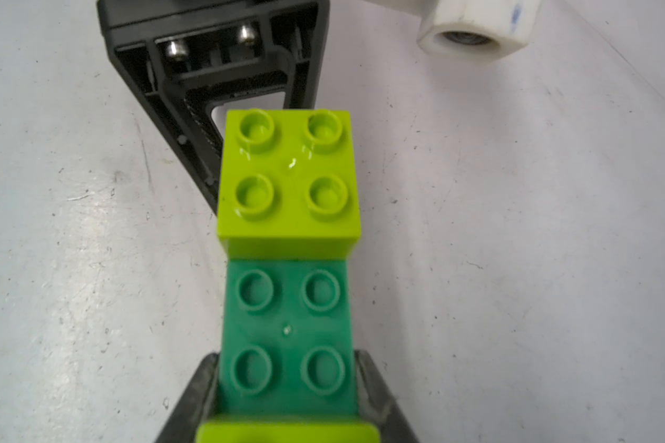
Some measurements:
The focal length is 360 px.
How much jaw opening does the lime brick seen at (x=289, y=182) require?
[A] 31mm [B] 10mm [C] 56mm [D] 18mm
A
